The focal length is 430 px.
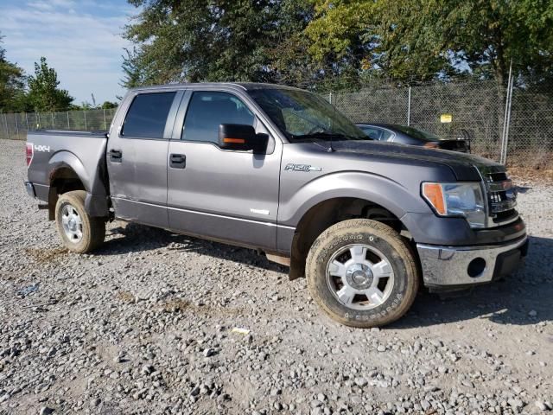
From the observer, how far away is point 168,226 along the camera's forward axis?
453 cm

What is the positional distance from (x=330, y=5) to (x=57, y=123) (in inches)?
788

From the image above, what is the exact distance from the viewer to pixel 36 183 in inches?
224

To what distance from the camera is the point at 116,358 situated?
3.01 m

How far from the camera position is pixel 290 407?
2.50 metres

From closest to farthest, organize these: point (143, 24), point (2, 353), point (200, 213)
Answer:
1. point (2, 353)
2. point (200, 213)
3. point (143, 24)

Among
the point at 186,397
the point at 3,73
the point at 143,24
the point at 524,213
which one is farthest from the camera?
the point at 3,73

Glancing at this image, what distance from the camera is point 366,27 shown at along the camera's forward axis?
17750mm

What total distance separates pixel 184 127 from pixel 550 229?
16.7 ft

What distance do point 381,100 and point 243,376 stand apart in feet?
39.0

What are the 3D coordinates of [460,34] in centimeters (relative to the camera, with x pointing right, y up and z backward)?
(516, 485, -1215)

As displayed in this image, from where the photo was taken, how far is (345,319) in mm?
3412

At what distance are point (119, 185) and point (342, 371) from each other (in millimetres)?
3218

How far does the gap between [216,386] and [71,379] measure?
95 centimetres

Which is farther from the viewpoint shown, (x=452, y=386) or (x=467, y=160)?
(x=467, y=160)

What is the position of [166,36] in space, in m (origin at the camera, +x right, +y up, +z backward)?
(-5.32, 8.24, -20.97)

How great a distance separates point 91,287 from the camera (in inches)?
170

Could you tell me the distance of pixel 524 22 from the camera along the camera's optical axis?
1142 centimetres

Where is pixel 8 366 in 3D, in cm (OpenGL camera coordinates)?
(-182, -108, -295)

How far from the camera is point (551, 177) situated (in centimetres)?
1042

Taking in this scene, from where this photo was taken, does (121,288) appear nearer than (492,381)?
No

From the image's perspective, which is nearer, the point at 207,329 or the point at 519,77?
the point at 207,329

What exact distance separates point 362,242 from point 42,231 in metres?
5.21
